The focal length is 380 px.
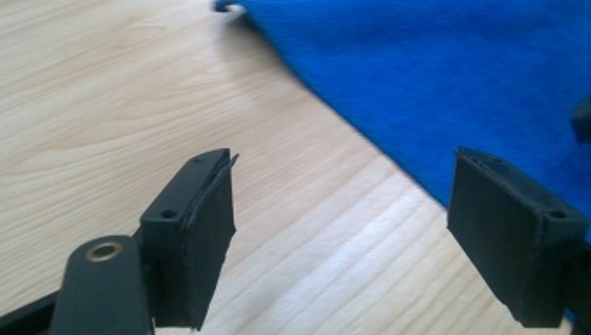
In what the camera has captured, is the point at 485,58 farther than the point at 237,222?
Yes

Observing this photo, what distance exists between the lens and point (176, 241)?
0.070m

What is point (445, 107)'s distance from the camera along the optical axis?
0.665 ft

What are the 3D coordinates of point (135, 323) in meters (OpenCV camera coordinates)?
(-0.022, 0.022, 0.054)

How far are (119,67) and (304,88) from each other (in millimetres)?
105

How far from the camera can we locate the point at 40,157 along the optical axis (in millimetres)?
179

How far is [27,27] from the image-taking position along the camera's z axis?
230 mm

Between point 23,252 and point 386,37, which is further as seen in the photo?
point 386,37

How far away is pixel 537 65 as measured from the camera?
0.725 feet

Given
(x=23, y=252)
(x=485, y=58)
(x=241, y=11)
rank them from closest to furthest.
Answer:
1. (x=23, y=252)
2. (x=485, y=58)
3. (x=241, y=11)

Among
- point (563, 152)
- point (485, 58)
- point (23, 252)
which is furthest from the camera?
point (485, 58)

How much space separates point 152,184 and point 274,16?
12.5 cm

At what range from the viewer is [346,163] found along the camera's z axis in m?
0.182

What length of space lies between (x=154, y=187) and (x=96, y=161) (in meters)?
0.033

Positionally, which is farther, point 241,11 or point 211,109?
point 241,11

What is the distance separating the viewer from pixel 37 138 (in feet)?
0.607

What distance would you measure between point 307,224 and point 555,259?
10.5cm

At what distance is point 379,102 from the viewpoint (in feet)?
0.666

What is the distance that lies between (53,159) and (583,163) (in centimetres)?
25.6

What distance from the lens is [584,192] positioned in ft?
0.576

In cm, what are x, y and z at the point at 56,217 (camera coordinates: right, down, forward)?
(-10.2, 2.1, 16.3)

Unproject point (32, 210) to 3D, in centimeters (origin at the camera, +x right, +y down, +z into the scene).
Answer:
(-11.4, 1.8, 16.5)

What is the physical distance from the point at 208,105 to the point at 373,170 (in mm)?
92
